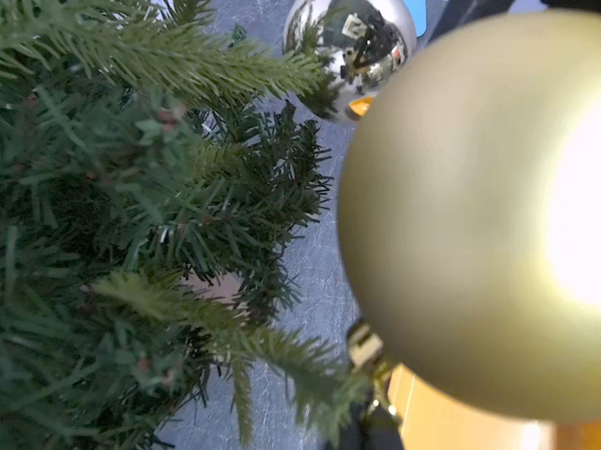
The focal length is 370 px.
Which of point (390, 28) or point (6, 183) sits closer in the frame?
point (6, 183)

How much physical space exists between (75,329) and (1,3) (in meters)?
0.091

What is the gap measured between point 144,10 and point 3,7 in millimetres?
37

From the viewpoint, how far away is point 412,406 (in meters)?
0.297

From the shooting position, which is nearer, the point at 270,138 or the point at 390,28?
the point at 390,28

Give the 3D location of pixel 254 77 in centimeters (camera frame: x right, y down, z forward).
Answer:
(-1.5, -5.0, 13.4)

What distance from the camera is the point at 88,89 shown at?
0.128 m

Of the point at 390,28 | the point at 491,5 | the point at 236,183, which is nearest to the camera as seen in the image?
the point at 491,5

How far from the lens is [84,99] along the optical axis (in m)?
0.125

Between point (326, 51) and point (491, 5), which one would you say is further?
point (326, 51)

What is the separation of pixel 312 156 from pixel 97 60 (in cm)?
9.5

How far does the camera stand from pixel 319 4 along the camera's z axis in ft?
0.460

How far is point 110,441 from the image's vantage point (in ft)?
0.464

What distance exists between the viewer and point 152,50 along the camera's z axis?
124 millimetres

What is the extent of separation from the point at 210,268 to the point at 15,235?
67mm

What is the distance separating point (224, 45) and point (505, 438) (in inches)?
12.60

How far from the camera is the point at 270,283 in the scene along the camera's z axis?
158mm

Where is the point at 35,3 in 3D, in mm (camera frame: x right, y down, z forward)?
(-77, -62, 119)

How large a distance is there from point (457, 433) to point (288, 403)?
138 millimetres

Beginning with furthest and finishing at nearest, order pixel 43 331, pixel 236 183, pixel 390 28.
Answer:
1. pixel 236 183
2. pixel 390 28
3. pixel 43 331

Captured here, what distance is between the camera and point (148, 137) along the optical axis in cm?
8.2

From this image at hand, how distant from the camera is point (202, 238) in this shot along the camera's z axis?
0.534 ft

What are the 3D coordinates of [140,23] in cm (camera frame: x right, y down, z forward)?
(-4.9, -6.0, 12.2)
